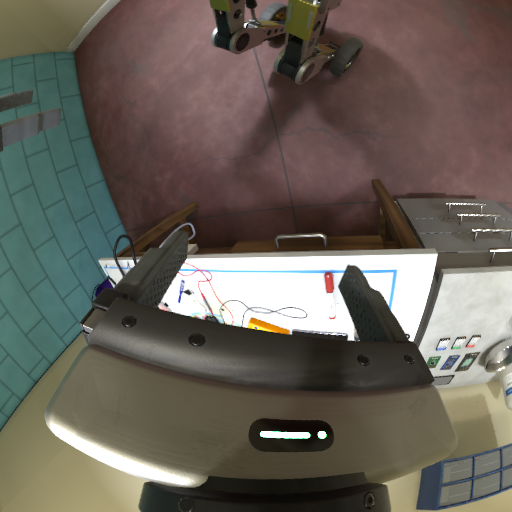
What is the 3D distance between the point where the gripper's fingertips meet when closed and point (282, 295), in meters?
0.410

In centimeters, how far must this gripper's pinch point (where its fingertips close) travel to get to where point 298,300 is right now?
41.2

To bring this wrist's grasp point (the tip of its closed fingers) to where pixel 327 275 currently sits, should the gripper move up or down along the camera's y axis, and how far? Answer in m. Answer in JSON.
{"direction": "down", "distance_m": 0.037}

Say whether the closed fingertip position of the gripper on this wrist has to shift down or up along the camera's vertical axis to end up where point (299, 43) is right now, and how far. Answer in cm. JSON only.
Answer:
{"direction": "up", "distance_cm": 54.0}

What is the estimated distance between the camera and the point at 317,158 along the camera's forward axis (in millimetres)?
1015

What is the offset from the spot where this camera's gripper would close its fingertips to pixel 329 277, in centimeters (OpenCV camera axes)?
(14.5, 4.1, 29.8)

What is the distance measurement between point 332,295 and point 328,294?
0.010m

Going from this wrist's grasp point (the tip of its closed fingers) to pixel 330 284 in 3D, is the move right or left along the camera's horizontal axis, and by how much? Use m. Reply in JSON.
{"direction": "right", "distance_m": 0.150}

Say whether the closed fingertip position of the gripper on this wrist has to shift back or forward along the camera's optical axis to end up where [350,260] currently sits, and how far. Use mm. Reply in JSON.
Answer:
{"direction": "forward", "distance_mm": 279}

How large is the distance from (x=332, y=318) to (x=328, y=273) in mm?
131

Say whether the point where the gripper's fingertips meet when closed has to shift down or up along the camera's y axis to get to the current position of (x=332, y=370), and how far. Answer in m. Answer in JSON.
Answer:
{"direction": "down", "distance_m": 0.029}

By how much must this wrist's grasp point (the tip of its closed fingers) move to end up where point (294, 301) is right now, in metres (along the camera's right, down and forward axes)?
(0.087, 0.109, 0.393)

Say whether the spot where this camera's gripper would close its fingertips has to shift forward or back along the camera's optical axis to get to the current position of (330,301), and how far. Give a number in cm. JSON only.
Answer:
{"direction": "forward", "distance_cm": 33.1}

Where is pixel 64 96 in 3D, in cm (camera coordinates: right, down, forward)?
(-161.1, -134.1, 105.4)

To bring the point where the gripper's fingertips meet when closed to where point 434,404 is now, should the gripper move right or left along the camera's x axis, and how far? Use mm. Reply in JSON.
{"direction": "right", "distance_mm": 46}

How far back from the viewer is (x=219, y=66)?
0.883 m

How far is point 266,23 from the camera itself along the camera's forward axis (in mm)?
503

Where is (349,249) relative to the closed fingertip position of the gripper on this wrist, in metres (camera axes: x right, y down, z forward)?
(0.202, -0.018, 0.326)

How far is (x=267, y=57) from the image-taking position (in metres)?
0.796
